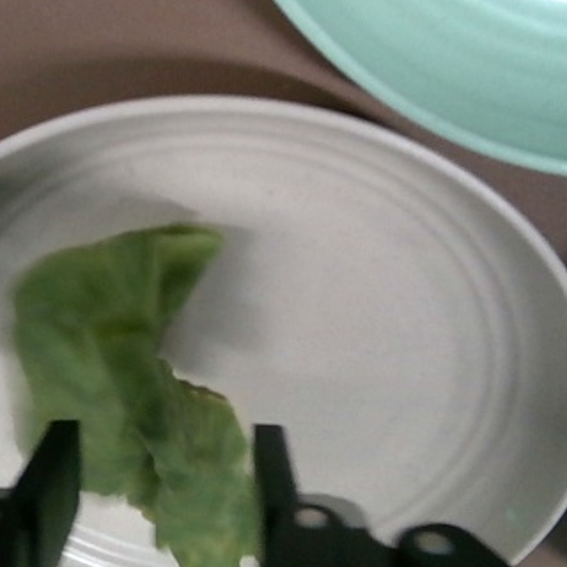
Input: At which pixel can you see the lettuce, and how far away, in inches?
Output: (139, 401), 6.6 inches
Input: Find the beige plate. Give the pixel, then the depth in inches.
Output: (415, 303), 6.9 inches
